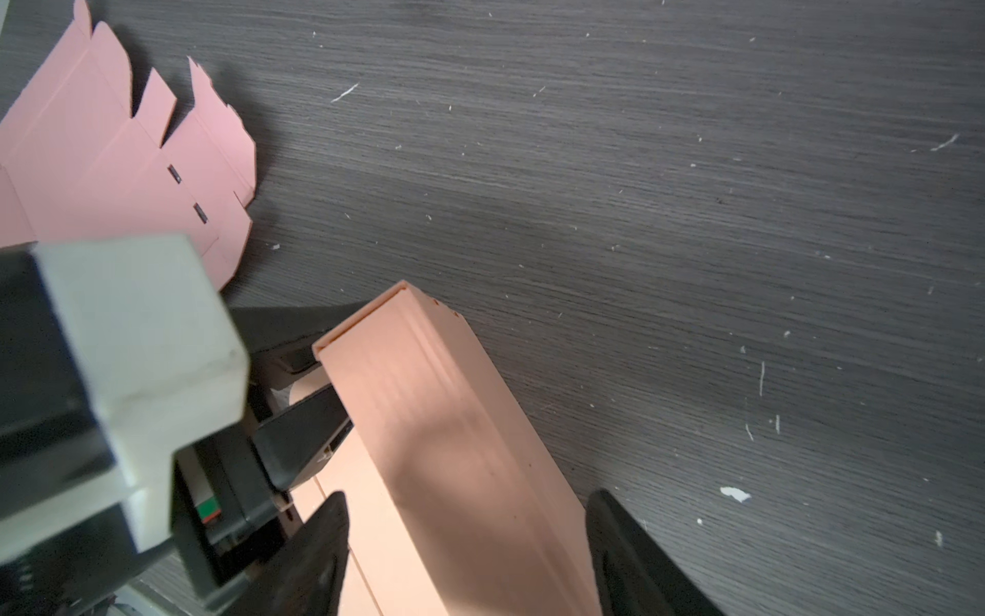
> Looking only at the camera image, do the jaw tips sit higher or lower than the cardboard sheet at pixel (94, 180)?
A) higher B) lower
B)
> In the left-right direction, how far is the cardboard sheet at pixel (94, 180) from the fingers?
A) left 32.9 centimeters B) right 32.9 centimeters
A)
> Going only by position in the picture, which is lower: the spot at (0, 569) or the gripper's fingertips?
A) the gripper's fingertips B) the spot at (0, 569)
B)
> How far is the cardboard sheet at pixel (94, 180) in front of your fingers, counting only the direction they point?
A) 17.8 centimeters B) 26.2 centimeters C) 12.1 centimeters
B)
